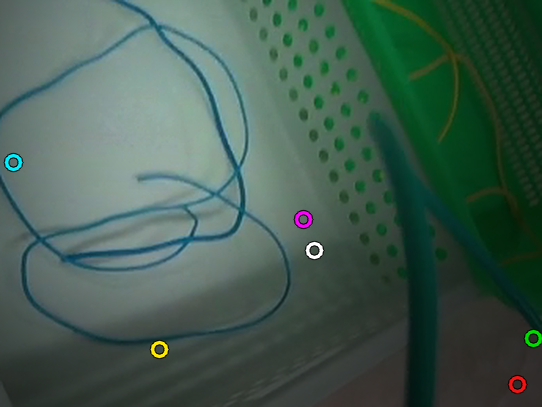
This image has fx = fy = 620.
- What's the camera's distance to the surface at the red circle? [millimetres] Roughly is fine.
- 451 millimetres.
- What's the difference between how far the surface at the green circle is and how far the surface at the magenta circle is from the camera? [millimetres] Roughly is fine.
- 94 millimetres.
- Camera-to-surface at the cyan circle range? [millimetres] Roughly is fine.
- 305 millimetres.
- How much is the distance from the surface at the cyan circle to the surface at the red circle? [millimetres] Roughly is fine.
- 377 millimetres.
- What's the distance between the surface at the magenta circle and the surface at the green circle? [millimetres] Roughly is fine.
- 241 millimetres.
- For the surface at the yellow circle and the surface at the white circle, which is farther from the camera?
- The surface at the white circle.
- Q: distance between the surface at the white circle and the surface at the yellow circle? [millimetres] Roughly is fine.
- 123 millimetres.
